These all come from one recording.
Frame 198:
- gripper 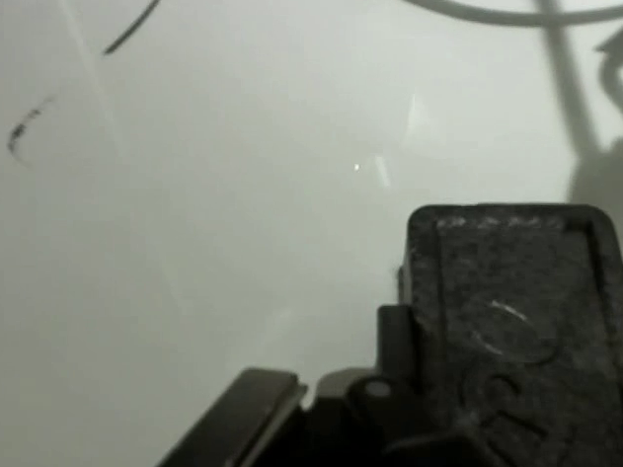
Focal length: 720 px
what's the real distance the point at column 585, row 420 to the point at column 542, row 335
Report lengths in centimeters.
My estimate is 2 centimeters.
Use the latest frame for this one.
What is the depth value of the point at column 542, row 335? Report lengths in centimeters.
Maybe 15 centimeters.
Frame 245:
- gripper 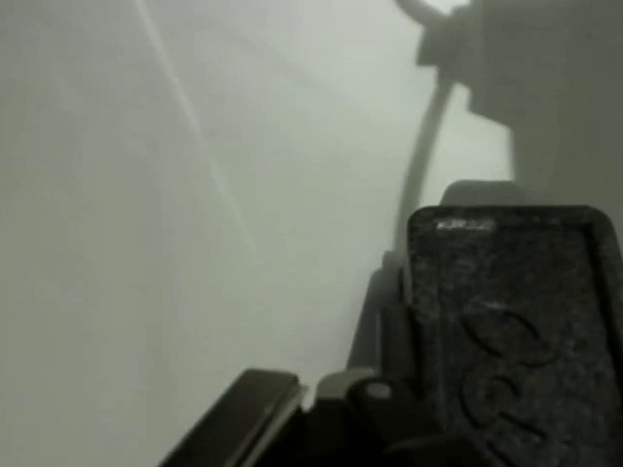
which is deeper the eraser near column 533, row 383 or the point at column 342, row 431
The eraser near column 533, row 383 sits farther back.
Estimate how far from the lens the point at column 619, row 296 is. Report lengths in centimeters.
Somewhere near 15 centimeters.
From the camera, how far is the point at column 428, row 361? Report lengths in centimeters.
15 centimeters, roughly.
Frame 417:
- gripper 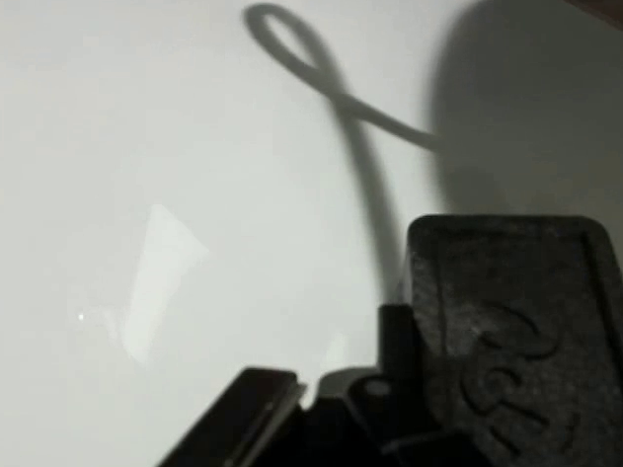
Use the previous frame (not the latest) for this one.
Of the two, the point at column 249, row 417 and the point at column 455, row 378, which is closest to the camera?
The point at column 249, row 417 is nearer.
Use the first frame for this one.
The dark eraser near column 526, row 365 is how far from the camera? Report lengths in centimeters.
Looks like 14 centimeters.
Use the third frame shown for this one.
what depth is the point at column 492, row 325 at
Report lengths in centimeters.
Maybe 15 centimeters.
